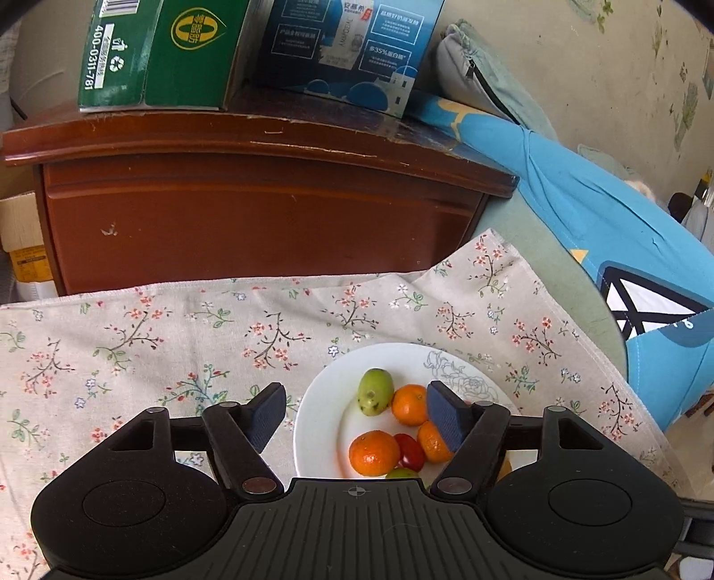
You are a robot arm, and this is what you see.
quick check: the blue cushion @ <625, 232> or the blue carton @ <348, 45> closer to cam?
The blue cushion.
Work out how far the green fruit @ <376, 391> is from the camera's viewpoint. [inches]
9.2 inches.
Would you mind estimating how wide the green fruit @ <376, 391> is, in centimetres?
2.6 centimetres.
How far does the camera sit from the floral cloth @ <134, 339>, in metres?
0.226 metres.
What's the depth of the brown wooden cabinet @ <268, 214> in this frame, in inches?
10.6 inches.
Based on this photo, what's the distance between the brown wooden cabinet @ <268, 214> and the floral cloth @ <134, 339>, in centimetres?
15.5 centimetres.
